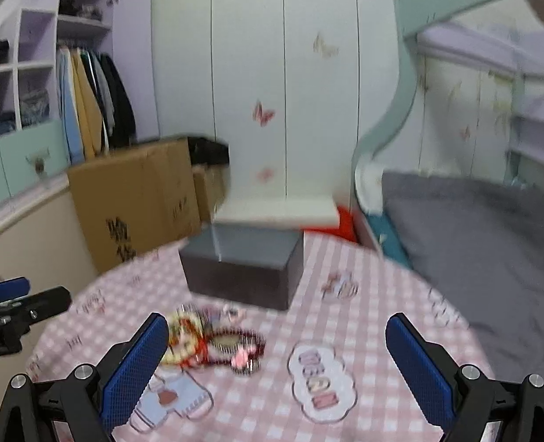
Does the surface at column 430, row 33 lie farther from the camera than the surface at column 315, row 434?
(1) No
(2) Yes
(2)

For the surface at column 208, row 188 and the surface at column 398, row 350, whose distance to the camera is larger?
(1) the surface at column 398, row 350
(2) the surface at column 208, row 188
(2)

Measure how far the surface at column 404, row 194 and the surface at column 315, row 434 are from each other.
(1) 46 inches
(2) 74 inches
(1)

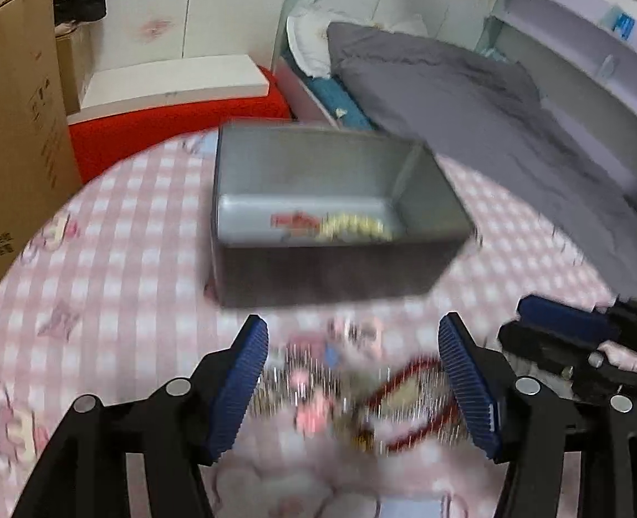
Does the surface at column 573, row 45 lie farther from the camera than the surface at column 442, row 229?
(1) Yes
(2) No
(1)

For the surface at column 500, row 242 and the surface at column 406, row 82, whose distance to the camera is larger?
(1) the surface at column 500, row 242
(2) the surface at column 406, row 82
(2)

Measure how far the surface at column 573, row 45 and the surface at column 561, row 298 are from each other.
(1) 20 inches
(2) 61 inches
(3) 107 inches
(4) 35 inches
(2)

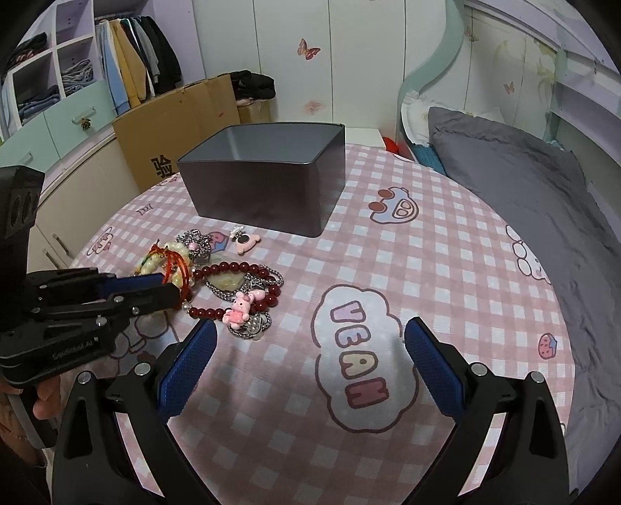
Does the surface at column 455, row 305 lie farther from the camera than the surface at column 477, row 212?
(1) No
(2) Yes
(1)

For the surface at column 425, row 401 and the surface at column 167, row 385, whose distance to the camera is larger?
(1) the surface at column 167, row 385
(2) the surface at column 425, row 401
(2)

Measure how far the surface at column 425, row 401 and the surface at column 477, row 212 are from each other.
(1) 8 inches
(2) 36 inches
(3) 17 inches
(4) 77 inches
(1)

